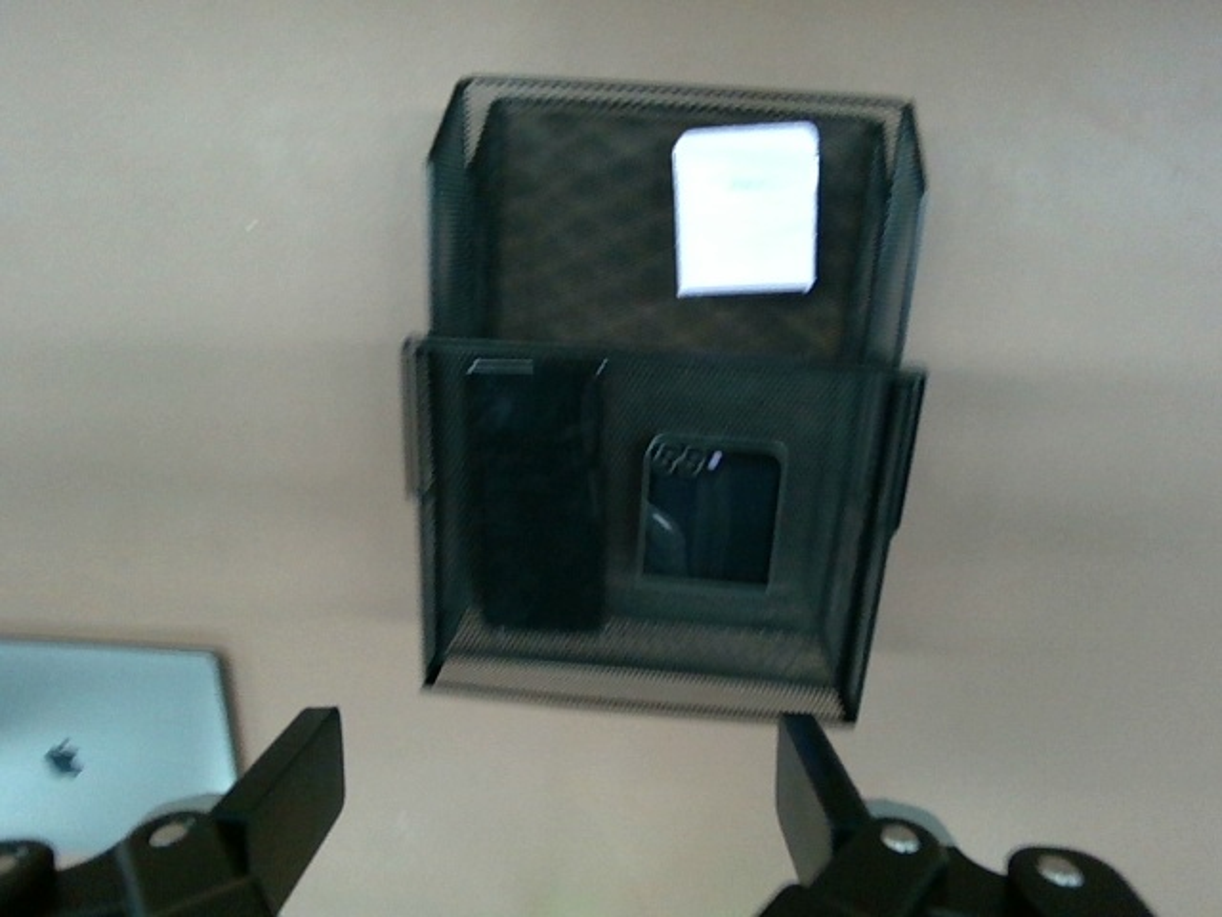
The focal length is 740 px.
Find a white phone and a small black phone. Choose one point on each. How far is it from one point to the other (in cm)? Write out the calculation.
White phone: pixel (747, 211), depth ≈ 40.6 cm
Small black phone: pixel (713, 512), depth ≈ 40.2 cm
Offset across the image ≈ 16.7 cm
Depth offset = 40.6 - 40.2 = 0.4 cm
Straight-line distance = √(offset across the image² + depth offset²) = √(16.7² + 0.4²) = 16.7 cm
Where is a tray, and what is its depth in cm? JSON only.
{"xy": [669, 92], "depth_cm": 45.6}
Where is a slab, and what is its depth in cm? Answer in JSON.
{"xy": [539, 497], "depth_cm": 40.6}
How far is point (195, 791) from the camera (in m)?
0.651
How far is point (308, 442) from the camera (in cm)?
54.7
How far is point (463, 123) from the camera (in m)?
0.411
